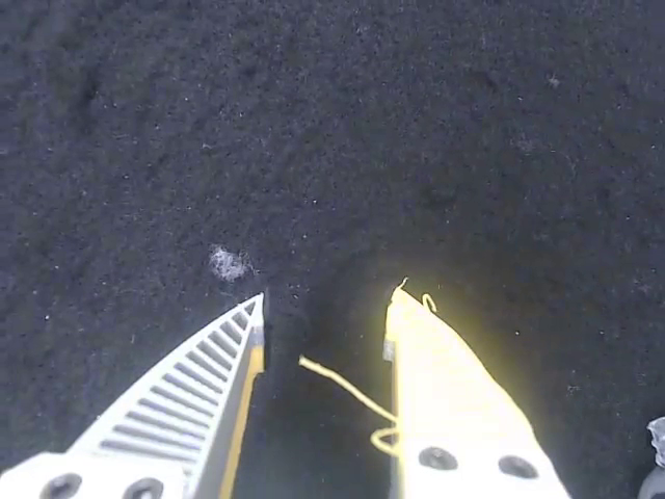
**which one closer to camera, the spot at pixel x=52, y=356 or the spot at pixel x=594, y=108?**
The spot at pixel x=52, y=356, it seems.

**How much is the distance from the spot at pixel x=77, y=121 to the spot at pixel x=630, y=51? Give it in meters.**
Around 0.224 m.

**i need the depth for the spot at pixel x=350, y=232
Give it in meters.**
Depth: 0.168 m.

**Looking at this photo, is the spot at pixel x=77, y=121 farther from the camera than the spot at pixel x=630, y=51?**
no

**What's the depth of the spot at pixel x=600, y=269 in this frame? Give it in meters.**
Depth: 0.182 m.

